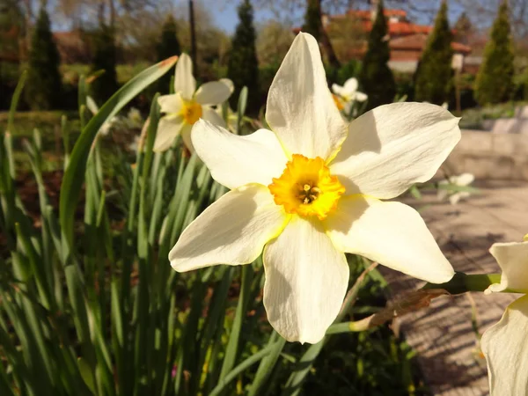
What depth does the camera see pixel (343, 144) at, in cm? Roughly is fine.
Somewhere near 17 centimeters.
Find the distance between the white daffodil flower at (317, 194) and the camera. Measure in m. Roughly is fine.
The white daffodil flower at (317, 194) sits about 0.18 meters away.
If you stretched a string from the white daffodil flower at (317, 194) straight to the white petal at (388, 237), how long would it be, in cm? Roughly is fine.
3 centimeters
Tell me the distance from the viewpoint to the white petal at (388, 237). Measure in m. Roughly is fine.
Maybe 0.16 meters.
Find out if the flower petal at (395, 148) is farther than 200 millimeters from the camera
no
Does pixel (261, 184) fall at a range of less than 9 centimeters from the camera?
no
